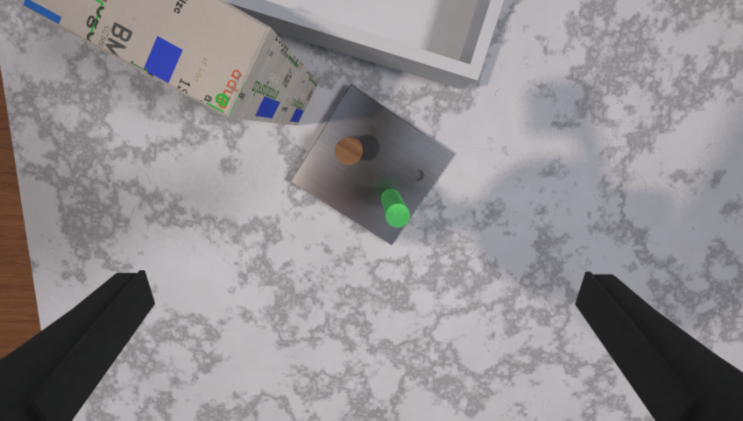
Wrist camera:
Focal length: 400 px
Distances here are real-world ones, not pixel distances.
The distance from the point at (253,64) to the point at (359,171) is 0.141 m.
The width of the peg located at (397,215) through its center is 0.013 m.
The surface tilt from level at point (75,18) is 0°.
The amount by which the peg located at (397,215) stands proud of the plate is 0.057 m.
